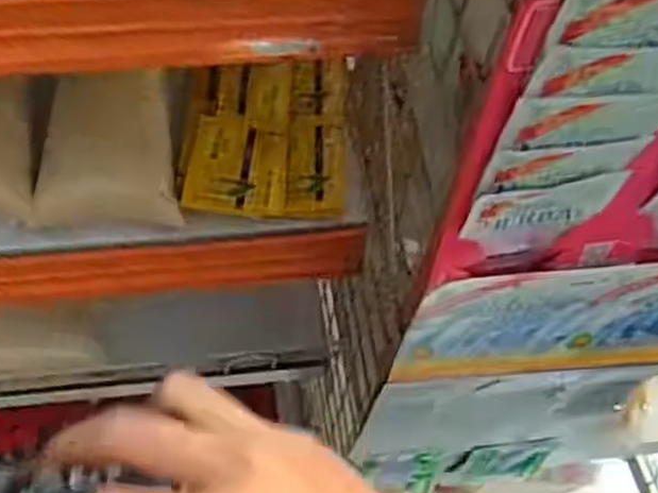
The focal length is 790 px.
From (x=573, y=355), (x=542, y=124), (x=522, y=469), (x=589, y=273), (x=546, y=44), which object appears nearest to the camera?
(x=546, y=44)

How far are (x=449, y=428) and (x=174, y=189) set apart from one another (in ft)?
0.78

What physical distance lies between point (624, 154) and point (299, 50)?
5.76 inches

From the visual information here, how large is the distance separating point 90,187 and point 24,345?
200 millimetres

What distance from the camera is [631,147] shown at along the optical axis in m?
0.29

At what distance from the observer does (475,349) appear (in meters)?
0.42

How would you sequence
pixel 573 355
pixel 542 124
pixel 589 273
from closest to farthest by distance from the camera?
pixel 542 124 → pixel 589 273 → pixel 573 355

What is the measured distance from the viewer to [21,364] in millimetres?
604

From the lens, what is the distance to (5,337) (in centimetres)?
60.2

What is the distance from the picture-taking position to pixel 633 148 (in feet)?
0.97

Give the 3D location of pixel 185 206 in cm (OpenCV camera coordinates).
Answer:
(-8.9, -2.5, 48.1)

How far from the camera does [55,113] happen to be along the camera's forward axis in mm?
486

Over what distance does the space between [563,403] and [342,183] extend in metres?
0.20

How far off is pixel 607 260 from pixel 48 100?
34.1cm

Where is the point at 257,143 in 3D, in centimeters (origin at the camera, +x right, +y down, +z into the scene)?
(-4.7, -6.7, 51.2)

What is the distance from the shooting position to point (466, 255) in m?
0.34

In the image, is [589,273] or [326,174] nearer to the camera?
[589,273]

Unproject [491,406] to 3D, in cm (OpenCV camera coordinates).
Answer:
(10.1, 10.0, 50.0)

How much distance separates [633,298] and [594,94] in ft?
0.54

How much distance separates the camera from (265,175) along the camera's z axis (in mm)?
502

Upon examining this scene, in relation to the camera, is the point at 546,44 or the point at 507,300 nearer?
the point at 546,44

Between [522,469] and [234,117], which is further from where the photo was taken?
[522,469]

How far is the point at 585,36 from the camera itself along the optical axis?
0.25 meters
